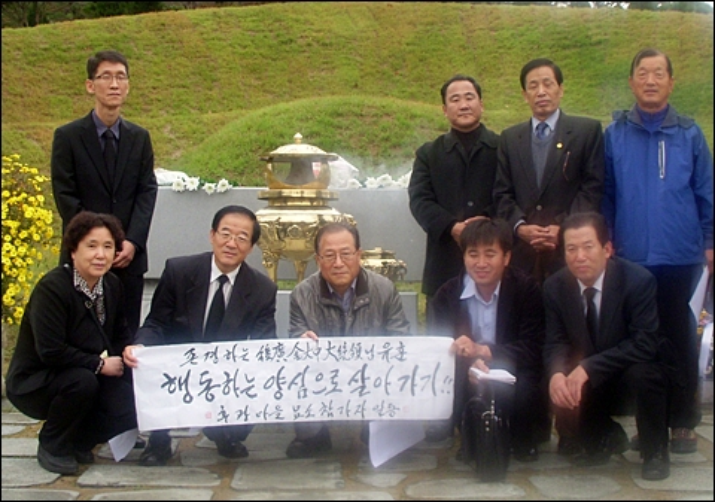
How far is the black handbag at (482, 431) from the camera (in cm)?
308.4
